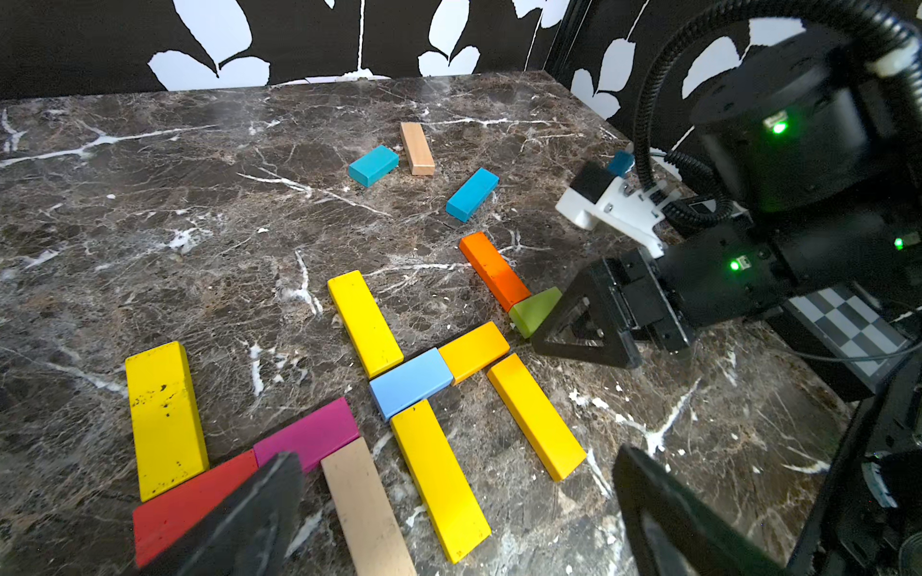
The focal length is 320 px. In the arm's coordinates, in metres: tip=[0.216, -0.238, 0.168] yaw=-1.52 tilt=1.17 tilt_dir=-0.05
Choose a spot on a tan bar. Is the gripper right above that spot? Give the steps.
Tan bar: pixel (366, 504)
Spot straight below the gripper: (400, 517)
Error right in the picture ~ -0.024 m
Error up in the picture ~ 0.004 m
Picture right, in the arm's axes = (cos(yaw), sin(yaw)) = (cos(-1.52), sin(-1.52)) = (0.051, -0.999)
Picture up, in the arm's axes = (-sin(yaw), cos(yaw)) = (0.999, 0.051)
Move = error right * picture right + error up * picture up = -0.024 * (0.051, -0.999) + 0.004 * (0.999, 0.051) = (0.003, 0.024) m
Goal = tip + move = (0.216, -0.238) + (0.003, 0.024) = (0.219, -0.214) m
Length of the move = sqrt(0.003**2 + 0.024**2) = 0.024 m
Lined up (within 0.02 m)? 0.024 >= 0.02, so no
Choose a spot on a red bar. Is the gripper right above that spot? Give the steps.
Red bar: pixel (184, 504)
Spot straight below the gripper: (400, 517)
Error right in the picture ~ -0.123 m
Error up in the picture ~ 0.002 m
Picture right, in the arm's axes = (cos(yaw), sin(yaw)) = (cos(-1.52), sin(-1.52)) = (0.051, -0.999)
Picture up, in the arm's axes = (-sin(yaw), cos(yaw)) = (0.999, 0.051)
Move = error right * picture right + error up * picture up = -0.123 * (0.051, -0.999) + 0.002 * (0.999, 0.051) = (-0.004, 0.123) m
Goal = tip + move = (0.216, -0.238) + (-0.004, 0.123) = (0.212, -0.115) m
Length of the move = sqrt((-0.004)**2 + 0.123**2) = 0.123 m
Lined up (within 0.02 m)? 0.123 >= 0.02, so no
